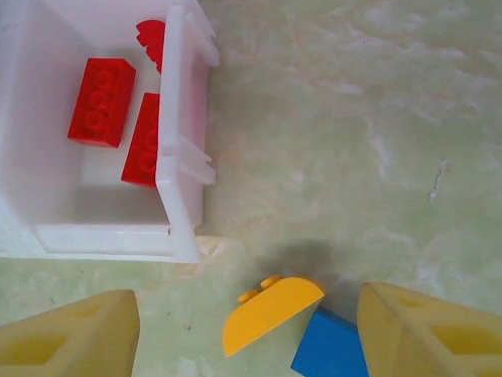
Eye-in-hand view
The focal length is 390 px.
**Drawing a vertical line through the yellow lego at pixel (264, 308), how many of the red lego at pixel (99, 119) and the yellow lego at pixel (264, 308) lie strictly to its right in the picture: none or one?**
None.

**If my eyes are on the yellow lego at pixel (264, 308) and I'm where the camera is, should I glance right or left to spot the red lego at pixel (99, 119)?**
Left.

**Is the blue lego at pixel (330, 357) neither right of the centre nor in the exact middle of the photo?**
No.

